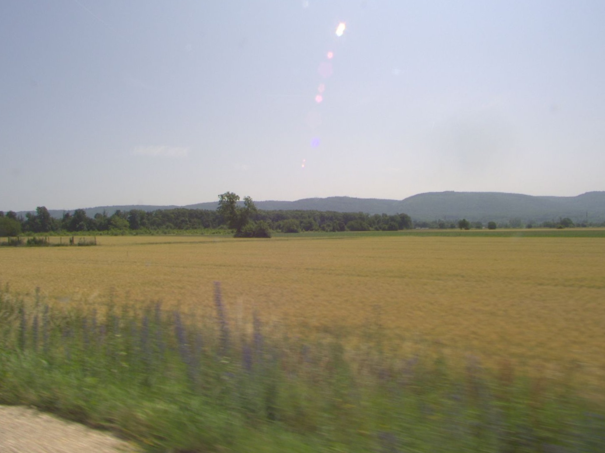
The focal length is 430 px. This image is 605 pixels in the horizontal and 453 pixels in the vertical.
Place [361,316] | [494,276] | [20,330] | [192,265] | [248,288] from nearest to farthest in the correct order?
[20,330] → [361,316] → [248,288] → [494,276] → [192,265]

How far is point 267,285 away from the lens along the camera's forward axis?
1601 cm

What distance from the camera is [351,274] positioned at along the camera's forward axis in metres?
20.3

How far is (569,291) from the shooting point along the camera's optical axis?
47.8 ft

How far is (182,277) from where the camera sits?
62.7 feet

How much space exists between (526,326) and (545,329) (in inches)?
15.3

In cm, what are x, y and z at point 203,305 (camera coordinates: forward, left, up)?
(1199, 280, -216)

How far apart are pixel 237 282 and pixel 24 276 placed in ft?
35.6

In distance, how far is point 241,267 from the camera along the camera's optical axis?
2418 centimetres

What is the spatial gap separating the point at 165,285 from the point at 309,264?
412 inches

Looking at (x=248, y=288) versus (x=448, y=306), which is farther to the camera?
(x=248, y=288)

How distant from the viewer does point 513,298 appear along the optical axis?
13.7 metres

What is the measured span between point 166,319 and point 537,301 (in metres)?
10.7

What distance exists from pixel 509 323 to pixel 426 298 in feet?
12.1

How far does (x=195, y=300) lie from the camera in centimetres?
1261

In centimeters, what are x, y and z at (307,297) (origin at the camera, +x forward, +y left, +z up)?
(1320, -15, -211)

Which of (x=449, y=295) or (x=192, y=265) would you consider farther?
(x=192, y=265)

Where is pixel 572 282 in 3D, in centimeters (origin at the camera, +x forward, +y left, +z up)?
(1672, -1018, -204)

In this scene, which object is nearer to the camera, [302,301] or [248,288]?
[302,301]

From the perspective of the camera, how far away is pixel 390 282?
1722 centimetres

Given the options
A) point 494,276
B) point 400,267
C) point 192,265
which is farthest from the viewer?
point 192,265

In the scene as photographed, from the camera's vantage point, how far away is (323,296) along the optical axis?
44.1 feet

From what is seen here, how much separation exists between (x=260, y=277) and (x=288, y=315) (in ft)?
28.6
